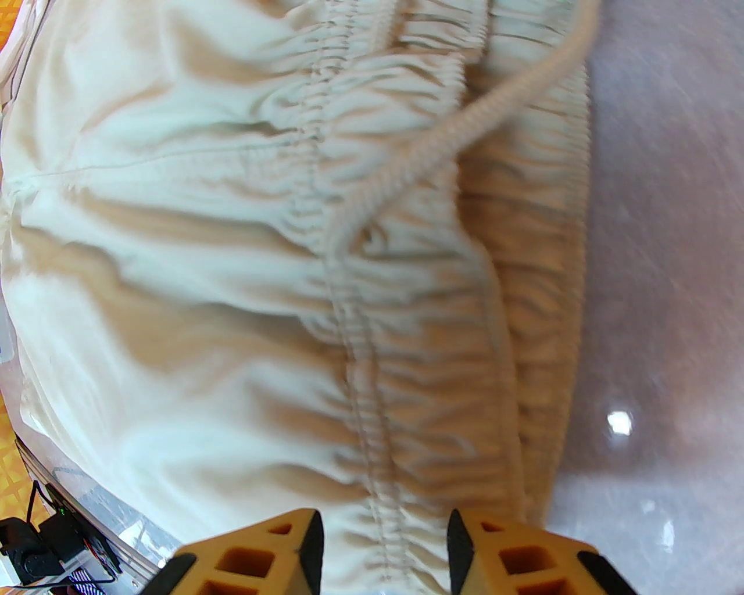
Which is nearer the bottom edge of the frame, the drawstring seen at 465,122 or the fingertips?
The fingertips are nearer the bottom of the frame than the drawstring seen at 465,122.
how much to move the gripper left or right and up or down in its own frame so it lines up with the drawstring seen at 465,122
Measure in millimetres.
Move 19 mm right and 88 mm up.
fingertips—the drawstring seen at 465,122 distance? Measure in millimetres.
Around 97 mm, I'd say.
